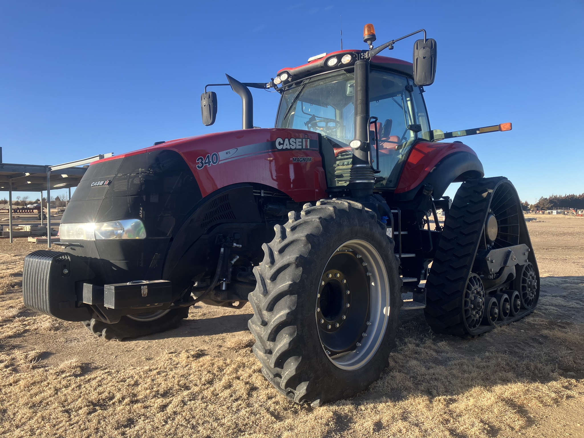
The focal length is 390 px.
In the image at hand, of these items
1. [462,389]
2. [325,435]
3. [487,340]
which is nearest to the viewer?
[325,435]

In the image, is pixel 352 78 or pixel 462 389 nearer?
pixel 462 389

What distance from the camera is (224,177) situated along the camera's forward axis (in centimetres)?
329

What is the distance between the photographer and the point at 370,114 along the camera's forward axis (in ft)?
15.0

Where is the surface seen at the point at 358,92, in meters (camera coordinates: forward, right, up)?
(3.70, 0.63, 1.18)

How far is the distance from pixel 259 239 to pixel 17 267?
305 inches

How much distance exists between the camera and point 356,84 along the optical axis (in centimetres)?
372

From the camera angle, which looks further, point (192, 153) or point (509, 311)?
point (509, 311)

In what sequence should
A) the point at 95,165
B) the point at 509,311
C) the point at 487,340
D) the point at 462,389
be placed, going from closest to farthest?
the point at 462,389
the point at 95,165
the point at 487,340
the point at 509,311

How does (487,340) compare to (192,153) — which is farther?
(487,340)

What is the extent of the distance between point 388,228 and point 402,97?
1821mm

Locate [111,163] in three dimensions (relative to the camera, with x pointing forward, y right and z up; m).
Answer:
(3.27, -1.49, 0.46)

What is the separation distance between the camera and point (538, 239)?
1814cm

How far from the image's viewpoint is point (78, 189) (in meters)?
3.38

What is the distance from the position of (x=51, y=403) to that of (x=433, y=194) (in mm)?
4101

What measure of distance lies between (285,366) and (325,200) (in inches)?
52.6

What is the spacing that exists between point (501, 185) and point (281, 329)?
3.92 meters

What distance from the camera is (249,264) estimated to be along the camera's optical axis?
11.8 feet

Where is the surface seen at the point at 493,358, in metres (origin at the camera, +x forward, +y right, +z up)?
(3.56, 1.81, -1.26)

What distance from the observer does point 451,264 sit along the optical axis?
14.0 ft

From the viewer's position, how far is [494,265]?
14.8ft

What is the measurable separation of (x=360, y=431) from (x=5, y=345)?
3.60 m

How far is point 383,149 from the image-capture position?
14.9 ft
